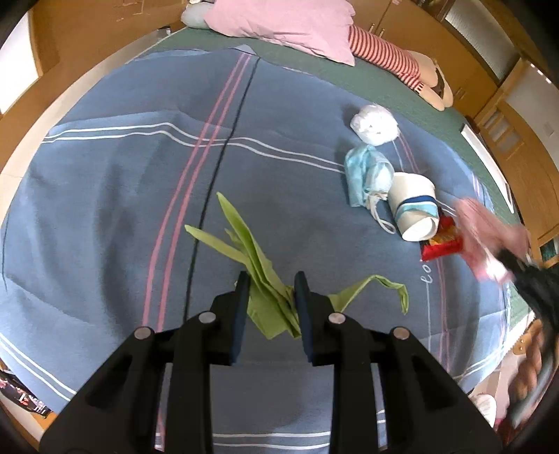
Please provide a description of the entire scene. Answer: A crumpled green piece of thin material lies on a dark blue-grey cloth with white and reddish stripes, just beyond the black fingers of a gripper. Several discarded-looking items, including a white cup, a light blue crumpled piece and a red wrapper, are gathered towards the right. A pink cushion-like item and a red-and-white striped item rest on a green surface at the back.
How much distance separates the camera from the red snack wrapper at column 442, row 242 (centimetres)? Answer: Approx. 22.6 centimeters.
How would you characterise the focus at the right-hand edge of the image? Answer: Noticeably blurred
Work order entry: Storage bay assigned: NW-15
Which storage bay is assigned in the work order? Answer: NW-15
Estimate the camera's range to the green paper napkin at column 269, row 297. Answer in centimetres. Answer: Approx. 11.8 centimeters.
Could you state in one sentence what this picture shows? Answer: The picture shows a black two-fingered gripper positioned near a crumpled green piece of material on a striped dark blue-grey cloth, with assorted small items nearby.
